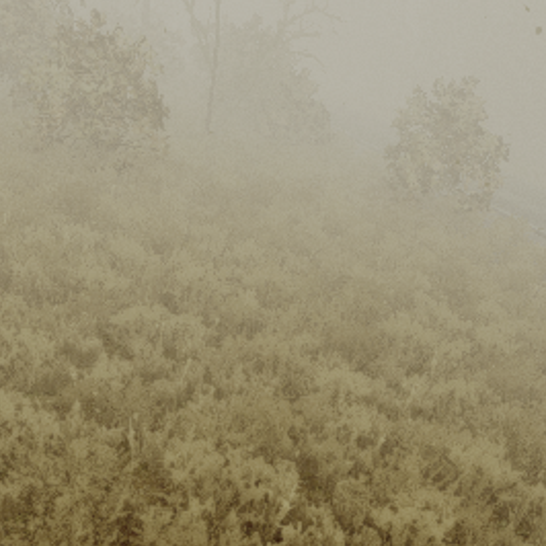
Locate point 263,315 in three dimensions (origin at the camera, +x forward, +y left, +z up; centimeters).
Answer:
(822, 7, -57)

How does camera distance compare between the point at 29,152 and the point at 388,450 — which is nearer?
the point at 388,450

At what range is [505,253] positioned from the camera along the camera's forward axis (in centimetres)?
1381

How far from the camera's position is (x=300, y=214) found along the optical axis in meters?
13.4

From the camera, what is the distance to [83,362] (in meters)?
6.85

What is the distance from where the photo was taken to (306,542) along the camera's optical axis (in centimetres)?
458

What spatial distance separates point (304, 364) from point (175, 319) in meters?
1.59

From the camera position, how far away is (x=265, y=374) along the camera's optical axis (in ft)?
21.9

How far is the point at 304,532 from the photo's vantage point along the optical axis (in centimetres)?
457

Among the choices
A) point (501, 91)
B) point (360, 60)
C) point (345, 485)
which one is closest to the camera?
point (345, 485)

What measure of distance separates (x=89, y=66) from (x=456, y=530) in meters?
11.3

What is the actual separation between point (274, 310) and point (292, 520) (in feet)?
12.1

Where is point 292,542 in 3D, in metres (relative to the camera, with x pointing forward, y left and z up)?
(4.55, -0.15, -1.97)

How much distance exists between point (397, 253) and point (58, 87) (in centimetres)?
677

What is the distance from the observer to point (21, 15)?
52.8ft

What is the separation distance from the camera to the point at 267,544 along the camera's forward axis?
4338 millimetres

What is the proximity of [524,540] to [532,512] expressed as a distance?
0.28m

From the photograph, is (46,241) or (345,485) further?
(46,241)

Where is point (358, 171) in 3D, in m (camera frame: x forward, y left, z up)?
(19.37, -2.56, 2.77)

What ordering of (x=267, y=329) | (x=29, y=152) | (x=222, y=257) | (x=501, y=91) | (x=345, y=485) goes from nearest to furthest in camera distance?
(x=345, y=485), (x=267, y=329), (x=222, y=257), (x=29, y=152), (x=501, y=91)

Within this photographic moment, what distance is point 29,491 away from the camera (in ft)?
14.6

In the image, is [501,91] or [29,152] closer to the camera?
[29,152]
